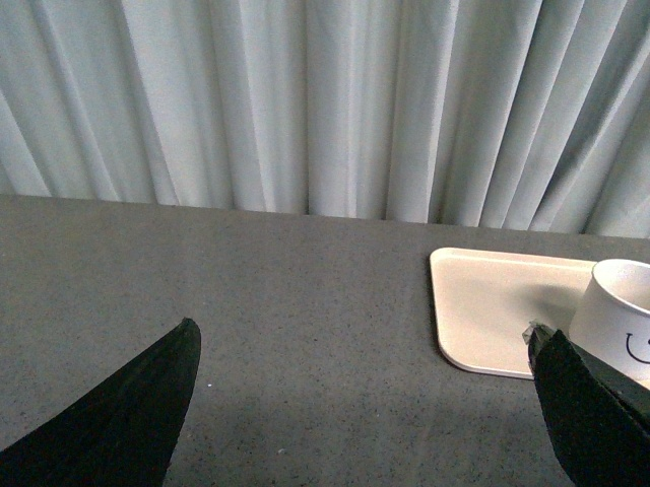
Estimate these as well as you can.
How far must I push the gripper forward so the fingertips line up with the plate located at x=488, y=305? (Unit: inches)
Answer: 12.5 inches
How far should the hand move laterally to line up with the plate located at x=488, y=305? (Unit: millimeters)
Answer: right 192 millimeters
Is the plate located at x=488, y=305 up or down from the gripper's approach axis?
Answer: down
